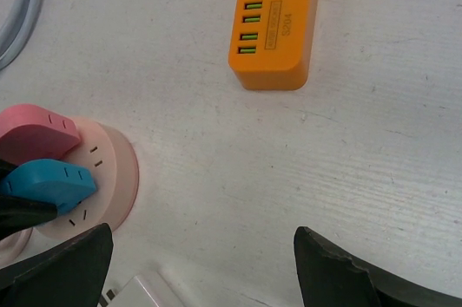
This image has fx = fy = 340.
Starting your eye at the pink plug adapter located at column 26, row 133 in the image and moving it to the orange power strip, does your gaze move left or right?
right
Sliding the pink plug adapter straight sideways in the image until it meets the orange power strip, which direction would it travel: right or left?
right
